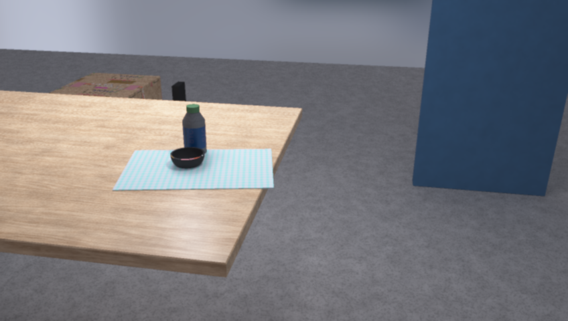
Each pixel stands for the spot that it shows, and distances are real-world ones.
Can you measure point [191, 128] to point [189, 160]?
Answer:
9 centimetres
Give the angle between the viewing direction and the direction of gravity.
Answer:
67 degrees
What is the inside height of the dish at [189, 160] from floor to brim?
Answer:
2 centimetres
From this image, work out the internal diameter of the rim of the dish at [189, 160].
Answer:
7 centimetres
